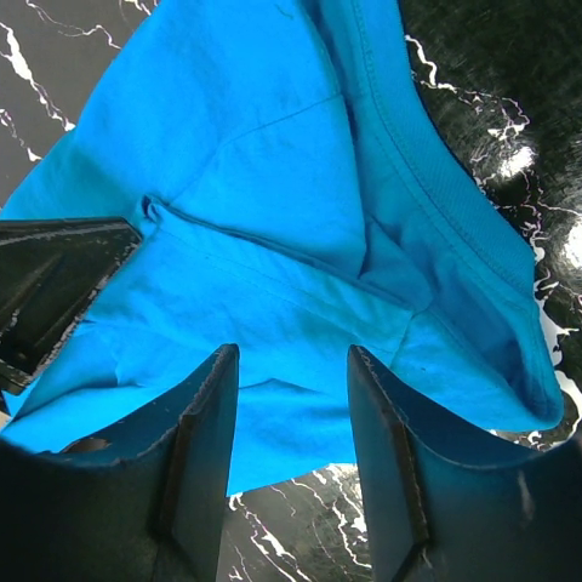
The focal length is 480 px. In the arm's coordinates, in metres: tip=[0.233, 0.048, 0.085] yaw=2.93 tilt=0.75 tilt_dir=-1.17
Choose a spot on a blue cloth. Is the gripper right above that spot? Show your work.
Blue cloth: pixel (258, 133)
Going straight down, the gripper lands at: (347, 316)
Offset right in the picture ≈ -0.044 m
Offset up in the picture ≈ 0.070 m
Picture right, in the arm's axes = (cos(yaw), sin(yaw)) = (cos(2.93), sin(2.93)) = (-0.978, 0.210)
Picture up, in the arm's axes = (-sin(yaw), cos(yaw)) = (-0.210, -0.978)
Move = offset right × picture right + offset up × picture up = -0.044 × (-0.978, 0.210) + 0.070 × (-0.210, -0.978) = (0.028, -0.078) m
Target = tip + move = (0.233, 0.048) + (0.028, -0.078) = (0.261, -0.030) m
Length of the move = √(0.028² + (-0.078)²) = 0.083 m
Lined up (within 0.02 m)? 0.083 ≥ 0.02, so no
